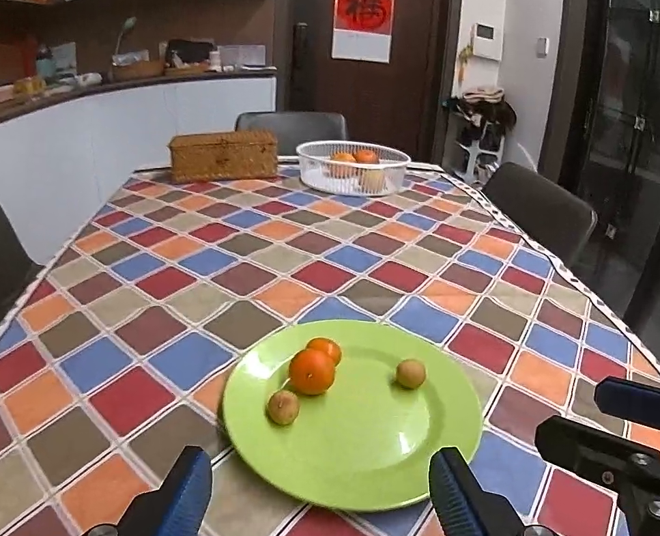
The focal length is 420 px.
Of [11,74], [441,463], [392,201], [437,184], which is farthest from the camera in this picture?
[11,74]

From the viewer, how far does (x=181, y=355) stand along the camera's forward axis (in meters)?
0.405

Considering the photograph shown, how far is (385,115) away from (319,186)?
1746 millimetres

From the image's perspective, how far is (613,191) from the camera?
1.542m

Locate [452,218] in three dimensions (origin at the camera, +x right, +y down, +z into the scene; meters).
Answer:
(0.247, -0.105, 0.830)

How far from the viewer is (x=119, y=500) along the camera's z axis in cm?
24.9

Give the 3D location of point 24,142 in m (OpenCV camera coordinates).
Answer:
(-1.043, -0.498, 1.145)

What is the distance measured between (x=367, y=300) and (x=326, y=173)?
43.8 cm

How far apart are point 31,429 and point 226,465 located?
0.198 m

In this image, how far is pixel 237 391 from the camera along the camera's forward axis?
33.9cm

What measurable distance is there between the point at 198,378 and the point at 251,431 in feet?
0.323

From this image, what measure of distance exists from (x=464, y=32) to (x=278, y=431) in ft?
7.988

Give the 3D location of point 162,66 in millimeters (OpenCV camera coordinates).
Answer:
(-803, -1034, 1802)

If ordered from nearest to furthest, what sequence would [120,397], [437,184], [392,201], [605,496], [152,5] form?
1. [605,496]
2. [120,397]
3. [392,201]
4. [437,184]
5. [152,5]

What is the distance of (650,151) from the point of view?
1.280 m

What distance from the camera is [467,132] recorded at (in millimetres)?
2140

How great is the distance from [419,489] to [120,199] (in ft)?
2.821

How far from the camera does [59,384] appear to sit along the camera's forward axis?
35.1 centimetres

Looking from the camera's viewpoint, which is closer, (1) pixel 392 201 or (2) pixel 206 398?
(2) pixel 206 398

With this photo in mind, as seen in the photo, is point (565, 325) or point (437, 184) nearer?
point (565, 325)

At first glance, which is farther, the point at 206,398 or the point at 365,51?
the point at 365,51

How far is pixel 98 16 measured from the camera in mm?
1691

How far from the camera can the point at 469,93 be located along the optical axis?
210.4 centimetres
